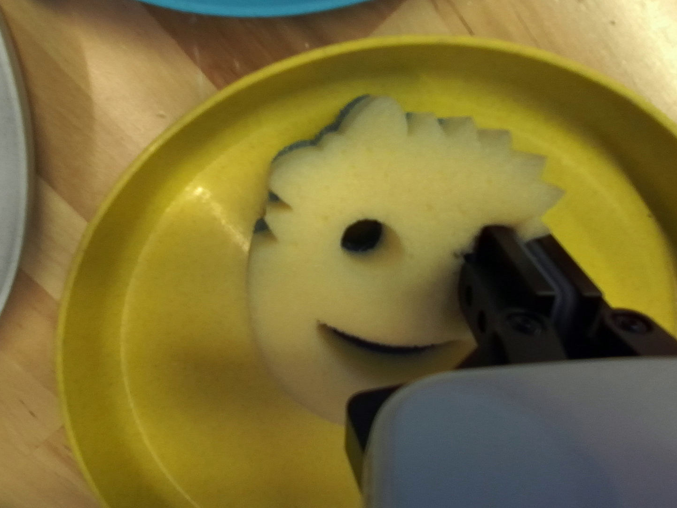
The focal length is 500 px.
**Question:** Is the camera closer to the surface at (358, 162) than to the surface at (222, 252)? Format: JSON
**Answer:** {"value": true}

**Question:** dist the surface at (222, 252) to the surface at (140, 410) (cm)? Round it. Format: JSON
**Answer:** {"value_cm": 8}

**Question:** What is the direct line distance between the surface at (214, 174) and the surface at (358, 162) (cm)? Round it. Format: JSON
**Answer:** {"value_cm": 6}

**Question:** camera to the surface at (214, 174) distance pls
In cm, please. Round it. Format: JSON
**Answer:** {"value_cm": 18}

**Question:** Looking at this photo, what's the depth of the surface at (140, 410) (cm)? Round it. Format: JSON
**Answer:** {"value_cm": 21}

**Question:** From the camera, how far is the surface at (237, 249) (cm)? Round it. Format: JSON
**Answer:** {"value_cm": 19}

